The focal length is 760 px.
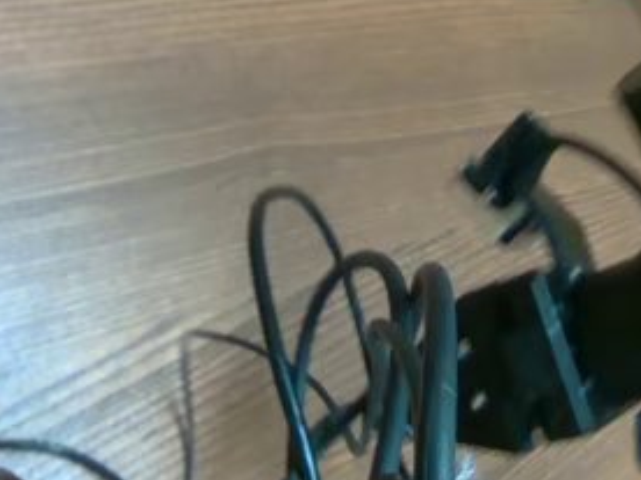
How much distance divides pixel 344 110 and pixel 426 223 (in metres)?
0.117

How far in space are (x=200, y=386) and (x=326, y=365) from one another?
0.306ft

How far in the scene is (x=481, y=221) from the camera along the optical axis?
67.7cm

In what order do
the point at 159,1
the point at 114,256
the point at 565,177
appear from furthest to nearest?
the point at 565,177 → the point at 159,1 → the point at 114,256

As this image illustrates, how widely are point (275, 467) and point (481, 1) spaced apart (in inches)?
21.43

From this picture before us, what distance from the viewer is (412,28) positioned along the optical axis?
71.9 cm

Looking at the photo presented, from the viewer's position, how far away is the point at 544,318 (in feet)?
0.889

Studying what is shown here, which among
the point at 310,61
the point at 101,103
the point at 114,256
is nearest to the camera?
the point at 114,256

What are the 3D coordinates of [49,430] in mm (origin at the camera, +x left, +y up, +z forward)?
(145, -104, 438)

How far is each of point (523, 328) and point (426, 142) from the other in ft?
1.370

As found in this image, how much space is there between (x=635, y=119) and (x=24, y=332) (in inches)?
13.76

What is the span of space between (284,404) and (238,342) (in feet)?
0.173

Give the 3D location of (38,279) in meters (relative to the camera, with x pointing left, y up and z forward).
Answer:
(0.159, -0.023, 0.464)

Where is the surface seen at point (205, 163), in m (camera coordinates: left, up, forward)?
(0.078, 0.053, 0.549)

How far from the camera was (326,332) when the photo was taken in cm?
55.0

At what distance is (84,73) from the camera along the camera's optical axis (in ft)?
1.729

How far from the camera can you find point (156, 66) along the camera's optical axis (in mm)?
558

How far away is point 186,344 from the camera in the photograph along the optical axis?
494 mm

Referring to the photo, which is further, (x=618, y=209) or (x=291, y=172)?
(x=618, y=209)

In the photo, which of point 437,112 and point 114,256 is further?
point 437,112

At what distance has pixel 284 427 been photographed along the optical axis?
1.662ft

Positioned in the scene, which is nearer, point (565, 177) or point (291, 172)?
point (291, 172)

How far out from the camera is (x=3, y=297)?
0.451 metres
